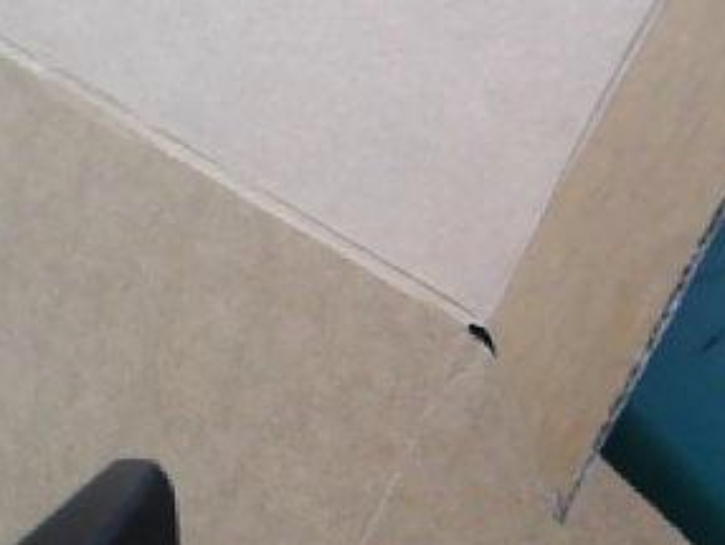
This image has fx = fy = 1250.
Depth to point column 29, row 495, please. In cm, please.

Approx. 33.9 centimetres.

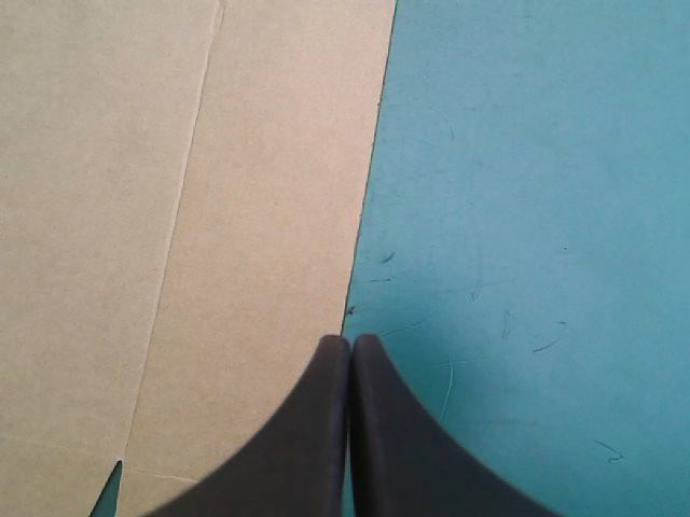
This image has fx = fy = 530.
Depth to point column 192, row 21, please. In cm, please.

Approx. 30.1 centimetres.

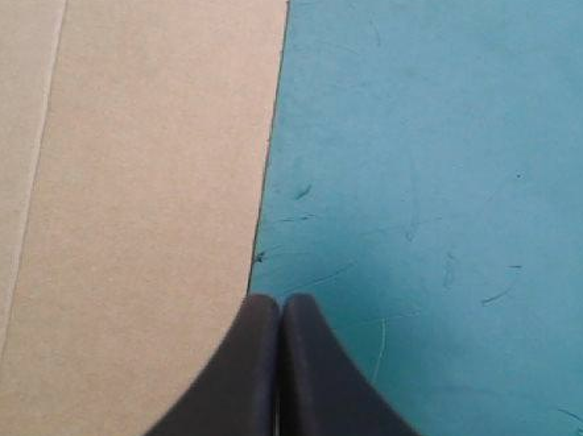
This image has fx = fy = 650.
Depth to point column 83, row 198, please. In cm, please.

Approx. 27.6 centimetres.

